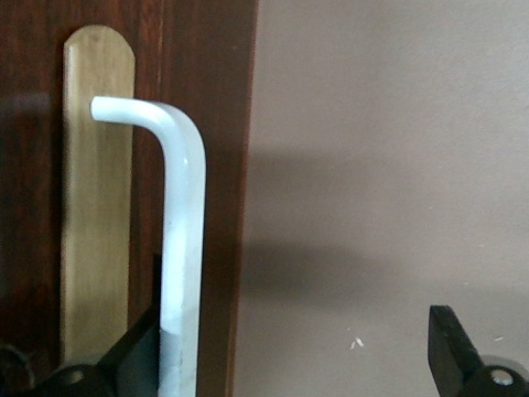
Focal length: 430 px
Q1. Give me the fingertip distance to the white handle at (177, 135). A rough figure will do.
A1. 9cm.

